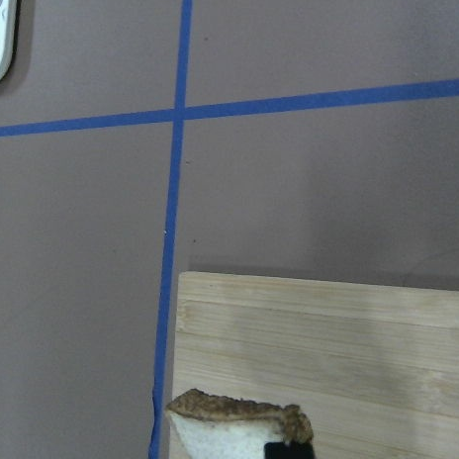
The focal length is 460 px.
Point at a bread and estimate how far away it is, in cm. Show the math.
Location: (215, 426)
Edge pixels: (172, 423), (310, 423)
Size in pixels = 310 − 172 = 138 px
Actual size ≈ 5.0 cm
Depth = focal length × actual size / size in pixels = 460 × 5.0 / 138 = 16.7 cm
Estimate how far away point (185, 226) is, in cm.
35.1
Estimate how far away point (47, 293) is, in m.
0.415
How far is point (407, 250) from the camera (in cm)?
27.5
